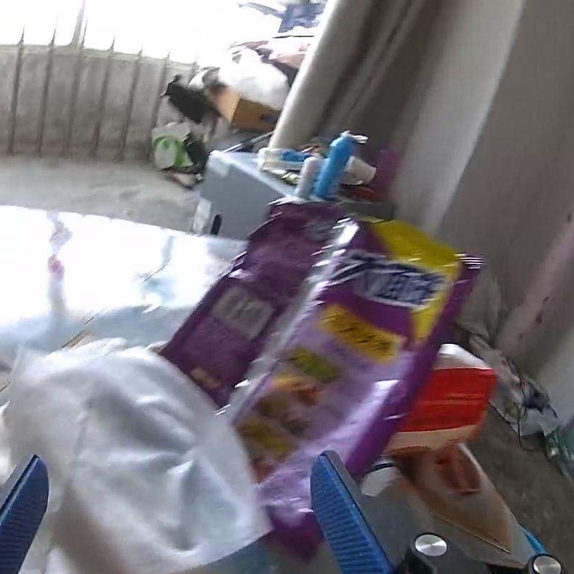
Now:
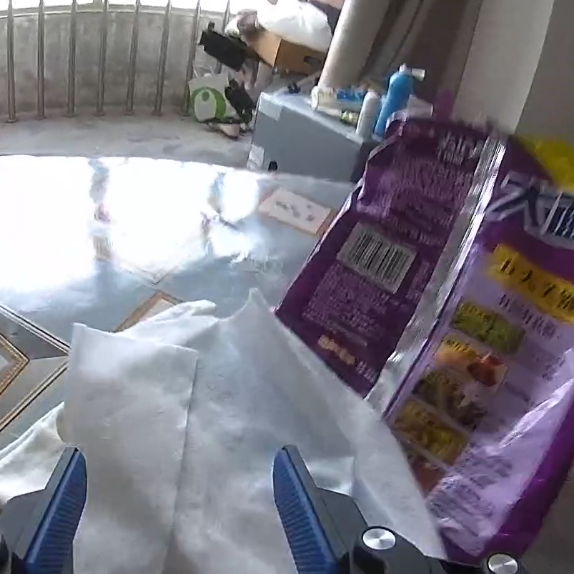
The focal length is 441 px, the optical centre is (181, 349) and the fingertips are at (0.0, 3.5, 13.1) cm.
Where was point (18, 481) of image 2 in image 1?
out of view
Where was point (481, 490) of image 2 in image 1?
[300, 480]
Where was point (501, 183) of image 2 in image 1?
[345, 257]
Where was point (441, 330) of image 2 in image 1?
[280, 365]
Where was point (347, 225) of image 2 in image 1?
[223, 287]
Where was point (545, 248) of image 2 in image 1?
[370, 306]
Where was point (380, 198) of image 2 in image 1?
[252, 267]
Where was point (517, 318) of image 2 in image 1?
[338, 358]
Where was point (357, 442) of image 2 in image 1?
[209, 442]
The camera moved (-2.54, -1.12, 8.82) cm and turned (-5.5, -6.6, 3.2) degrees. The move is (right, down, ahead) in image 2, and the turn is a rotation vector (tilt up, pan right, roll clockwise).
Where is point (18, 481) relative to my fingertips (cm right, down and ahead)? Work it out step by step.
In image 1: out of view, so can't triangulate
Estimated depth ≈ 17.3 cm
Right of the camera ≈ -7.0 cm
Down from the camera ≈ 5.6 cm
From the fingertips = (right, down, depth) - fingertips = (-7.0, 5.6, 17.3) - (0.0, 3.5, 13.1) = (-7.0, 2.1, 4.2) cm
Between the fingers? no
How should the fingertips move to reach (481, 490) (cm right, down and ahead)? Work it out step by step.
In image 1: (300, 480)
Lens distortion: too large to triangulate
Estimated depth ≈ 14.4 cm
Right of the camera ≈ 12.4 cm
Down from the camera ≈ 5.8 cm
From the fingertips = (right, down, depth) - fingertips = (12.4, 5.8, 14.4) - (0.0, 3.5, 13.1) = (12.4, 2.3, 1.3) cm
Between the fingers? no
